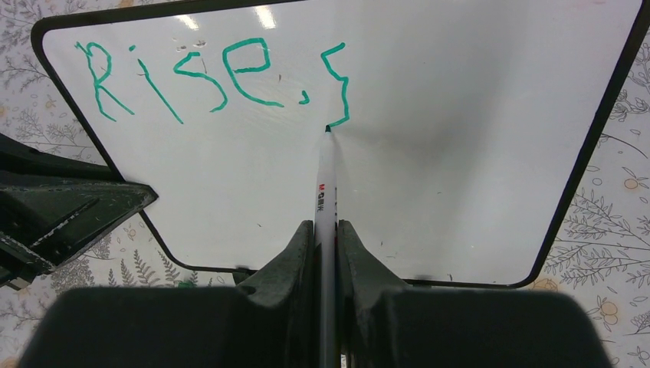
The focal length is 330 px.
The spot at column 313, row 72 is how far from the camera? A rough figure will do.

0.16 m

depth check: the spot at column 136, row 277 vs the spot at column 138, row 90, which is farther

The spot at column 136, row 277

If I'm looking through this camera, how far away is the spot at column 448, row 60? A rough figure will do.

0.15 m

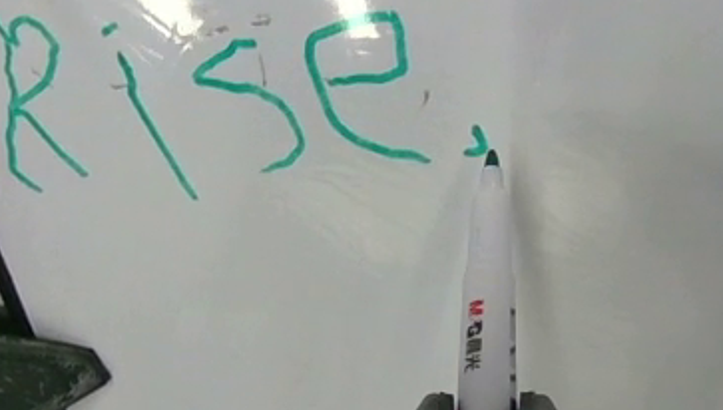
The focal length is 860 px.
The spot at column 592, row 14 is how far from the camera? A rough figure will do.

0.19 m

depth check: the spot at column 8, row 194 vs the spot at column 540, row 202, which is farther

The spot at column 8, row 194

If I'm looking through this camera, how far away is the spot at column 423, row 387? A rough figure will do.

0.24 m

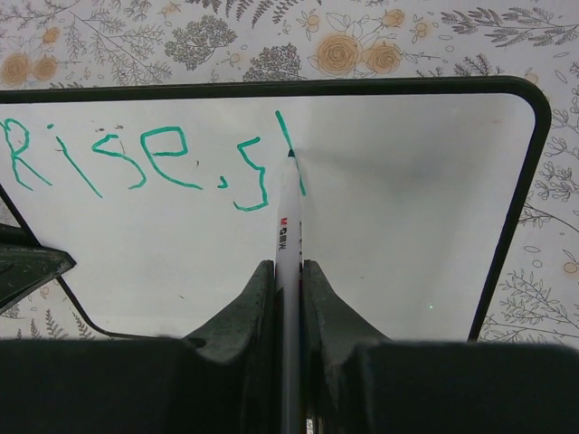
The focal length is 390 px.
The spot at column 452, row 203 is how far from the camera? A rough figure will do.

0.19 m

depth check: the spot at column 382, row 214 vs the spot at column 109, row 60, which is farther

The spot at column 109, row 60

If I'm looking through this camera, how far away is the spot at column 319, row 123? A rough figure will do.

0.18 m

